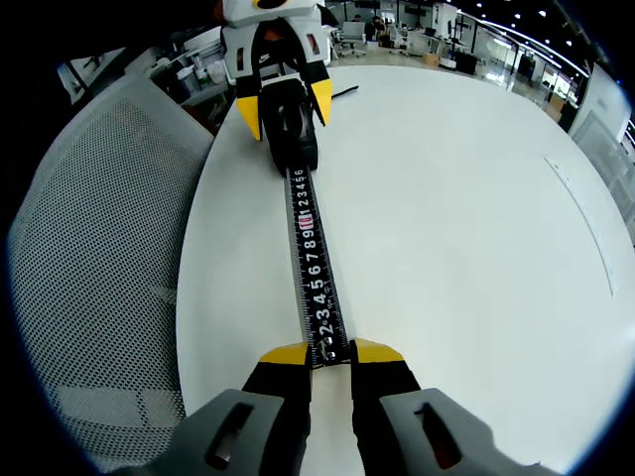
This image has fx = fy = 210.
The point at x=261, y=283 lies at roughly 15.3 centimetres from the camera.
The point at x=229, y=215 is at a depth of 18.9 centimetres.
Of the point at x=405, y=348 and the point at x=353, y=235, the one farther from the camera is the point at x=353, y=235.
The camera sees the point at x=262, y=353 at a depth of 12.8 centimetres.
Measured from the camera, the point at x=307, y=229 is 15.6 centimetres away.
